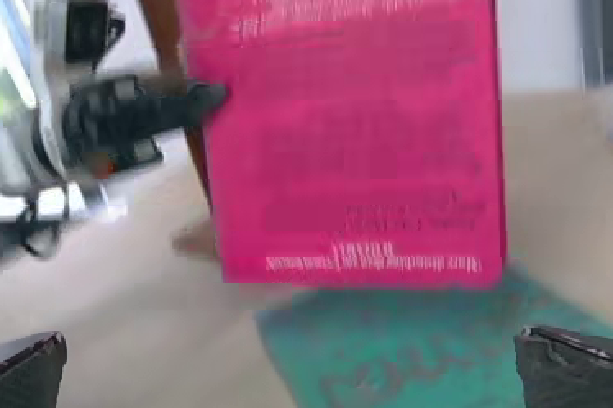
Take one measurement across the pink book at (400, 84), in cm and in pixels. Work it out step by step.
Actual size ≈ 15.2 cm
Endpoints: (231, 93), (498, 80)
Apparent size = sqrt((498 - 231)^2 + (93 - 80)^2) = 267 px
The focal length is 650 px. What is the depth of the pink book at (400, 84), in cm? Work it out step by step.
Depth = focal length * actual size / apparent size = 650 * 15.2 / 267 = 37.0 cm
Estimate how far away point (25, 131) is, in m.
0.423
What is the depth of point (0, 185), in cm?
43.7
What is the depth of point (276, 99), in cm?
38.6
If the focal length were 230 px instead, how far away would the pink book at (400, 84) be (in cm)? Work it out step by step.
Depth = focal length * actual size / apparent size = 230 * 15.2 / 267 = 13.1 cm
